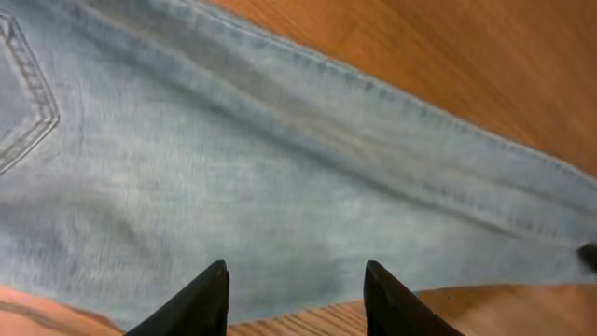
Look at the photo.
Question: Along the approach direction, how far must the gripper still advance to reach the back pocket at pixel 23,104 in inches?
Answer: 4.9 in.

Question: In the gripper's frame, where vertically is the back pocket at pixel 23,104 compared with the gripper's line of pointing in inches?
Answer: Up 0.9 in.

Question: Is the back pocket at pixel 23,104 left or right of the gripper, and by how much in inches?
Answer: Left 7.1 in.

